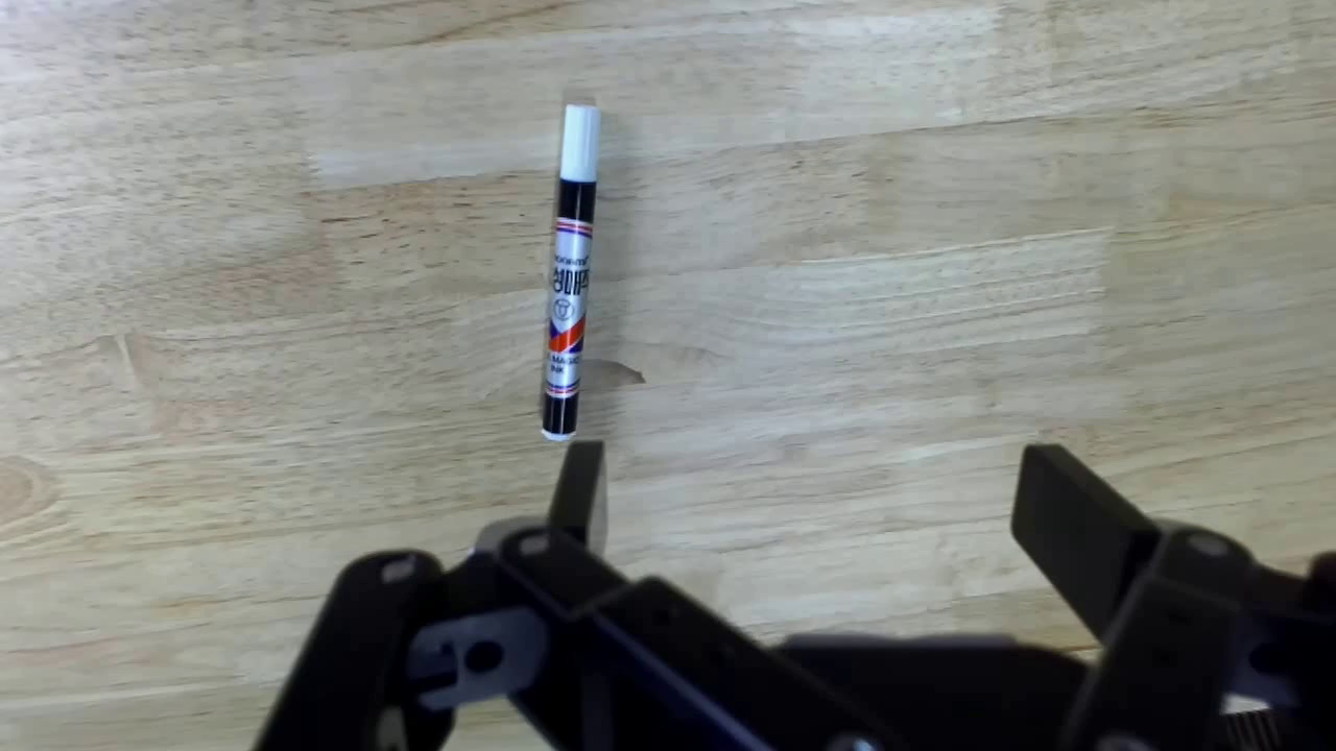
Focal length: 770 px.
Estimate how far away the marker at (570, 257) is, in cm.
33.4
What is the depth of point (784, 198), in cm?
33.1
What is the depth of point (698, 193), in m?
0.327
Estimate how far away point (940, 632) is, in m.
0.439
